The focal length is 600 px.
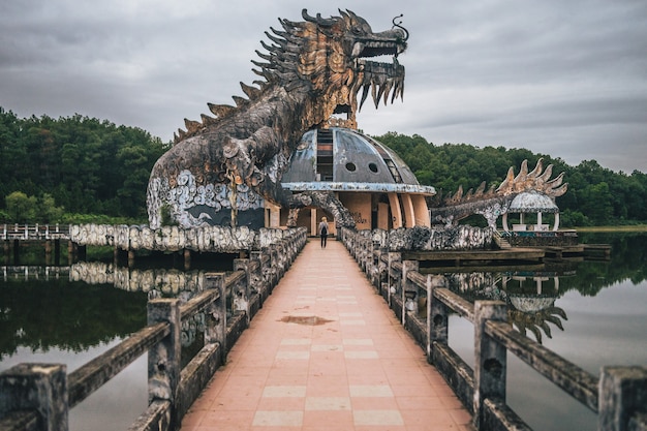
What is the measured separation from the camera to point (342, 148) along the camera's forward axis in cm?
3859

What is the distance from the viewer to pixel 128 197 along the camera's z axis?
6094 centimetres

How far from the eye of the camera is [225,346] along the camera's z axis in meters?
7.30

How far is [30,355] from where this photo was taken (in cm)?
1405

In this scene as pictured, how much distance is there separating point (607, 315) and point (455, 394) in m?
15.6

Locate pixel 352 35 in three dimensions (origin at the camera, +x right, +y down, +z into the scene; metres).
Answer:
(1.76, -10.75, 35.69)

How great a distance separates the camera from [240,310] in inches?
359

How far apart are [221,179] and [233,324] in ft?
79.2

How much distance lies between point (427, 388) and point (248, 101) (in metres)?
30.3

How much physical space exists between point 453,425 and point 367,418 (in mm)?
747

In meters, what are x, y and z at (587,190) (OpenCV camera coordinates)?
(35.30, -3.32, 79.81)

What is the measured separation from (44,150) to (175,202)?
116 ft

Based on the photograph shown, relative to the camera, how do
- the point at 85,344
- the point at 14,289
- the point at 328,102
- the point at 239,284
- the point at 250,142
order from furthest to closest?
the point at 328,102 > the point at 250,142 > the point at 14,289 > the point at 85,344 > the point at 239,284

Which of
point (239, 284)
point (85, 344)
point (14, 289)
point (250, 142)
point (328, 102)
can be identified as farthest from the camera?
point (328, 102)

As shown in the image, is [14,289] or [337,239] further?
[337,239]

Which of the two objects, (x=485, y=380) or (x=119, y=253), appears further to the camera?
(x=119, y=253)

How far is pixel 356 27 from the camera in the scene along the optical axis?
36.1 meters

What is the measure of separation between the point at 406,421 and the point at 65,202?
51900 millimetres

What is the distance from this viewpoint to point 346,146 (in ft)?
128

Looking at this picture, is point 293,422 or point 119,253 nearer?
point 293,422

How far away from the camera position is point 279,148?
109 feet

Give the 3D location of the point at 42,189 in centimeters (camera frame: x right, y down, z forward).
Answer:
(-2498, -230, 5316)

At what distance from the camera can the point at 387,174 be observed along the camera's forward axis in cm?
3812
